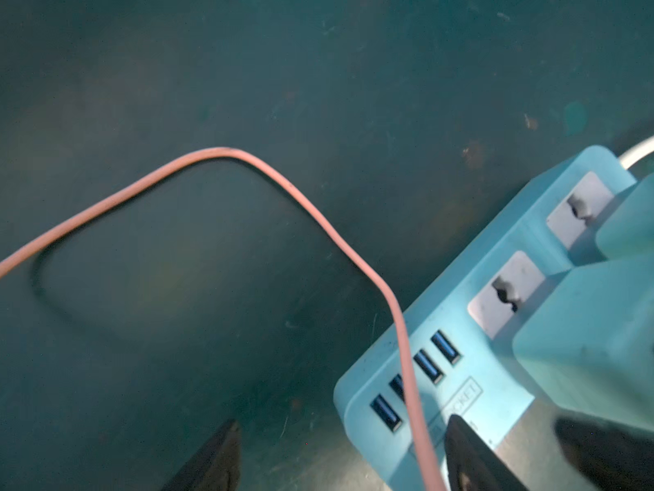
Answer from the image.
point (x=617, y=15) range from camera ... 16.7 centimeters.
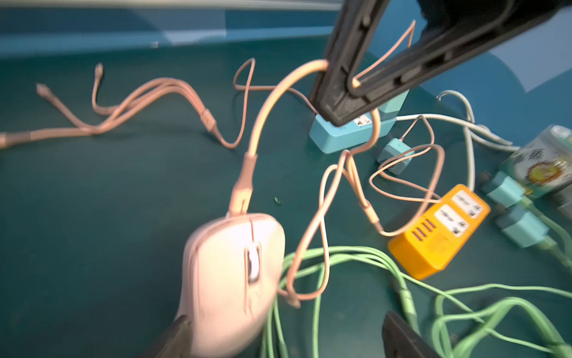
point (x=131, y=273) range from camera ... 17.3 centimeters.
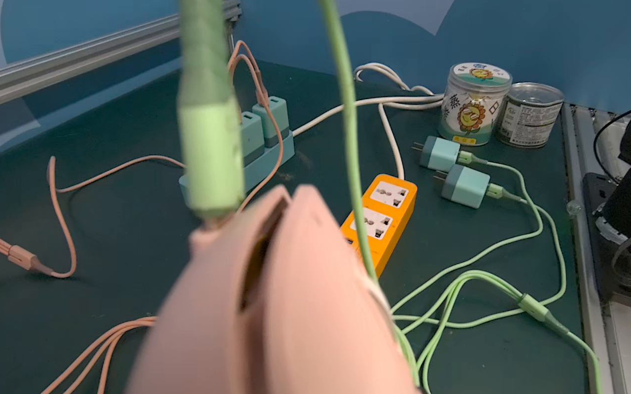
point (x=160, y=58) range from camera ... 62.5 centimeters.
